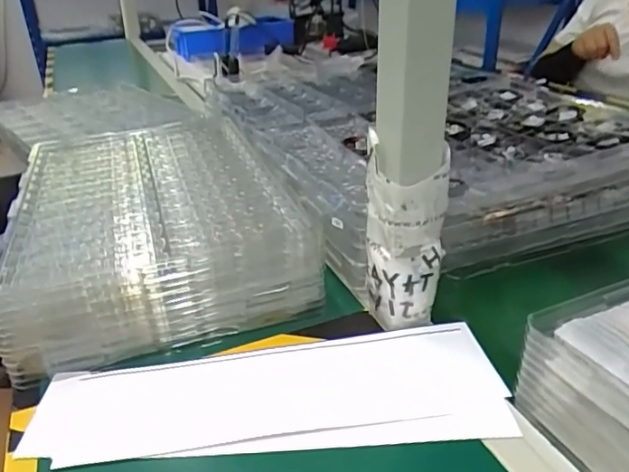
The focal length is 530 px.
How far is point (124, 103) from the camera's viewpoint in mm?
1139

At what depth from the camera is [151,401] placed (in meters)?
0.44

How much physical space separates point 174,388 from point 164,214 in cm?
16.3

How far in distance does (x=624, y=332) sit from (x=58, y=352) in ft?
1.34

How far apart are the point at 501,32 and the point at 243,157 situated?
172.6cm

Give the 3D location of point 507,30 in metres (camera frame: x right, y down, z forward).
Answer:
(0.731, -0.781, 2.050)

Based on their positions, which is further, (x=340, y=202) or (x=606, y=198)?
(x=606, y=198)

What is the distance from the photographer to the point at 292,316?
1.520 ft

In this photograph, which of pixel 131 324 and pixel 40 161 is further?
pixel 40 161

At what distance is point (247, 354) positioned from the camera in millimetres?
437

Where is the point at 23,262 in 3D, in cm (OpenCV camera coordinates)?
(-24.6, 2.3, 44.0)

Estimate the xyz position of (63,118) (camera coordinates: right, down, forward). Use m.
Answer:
(-0.491, -0.231, 1.022)

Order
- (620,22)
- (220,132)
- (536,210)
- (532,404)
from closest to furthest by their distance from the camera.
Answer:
1. (532,404)
2. (536,210)
3. (220,132)
4. (620,22)

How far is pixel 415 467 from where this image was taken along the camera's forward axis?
0.35m

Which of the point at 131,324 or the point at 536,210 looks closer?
the point at 131,324

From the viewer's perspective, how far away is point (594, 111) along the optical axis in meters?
0.71

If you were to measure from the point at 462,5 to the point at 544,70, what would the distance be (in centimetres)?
73.8

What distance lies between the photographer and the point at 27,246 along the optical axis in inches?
18.29

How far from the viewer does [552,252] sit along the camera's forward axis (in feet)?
1.88

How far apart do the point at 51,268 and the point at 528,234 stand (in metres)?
0.44

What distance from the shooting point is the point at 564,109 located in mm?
717

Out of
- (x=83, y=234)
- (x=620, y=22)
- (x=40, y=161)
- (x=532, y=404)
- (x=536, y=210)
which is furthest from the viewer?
(x=620, y=22)

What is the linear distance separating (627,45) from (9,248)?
1.28 metres
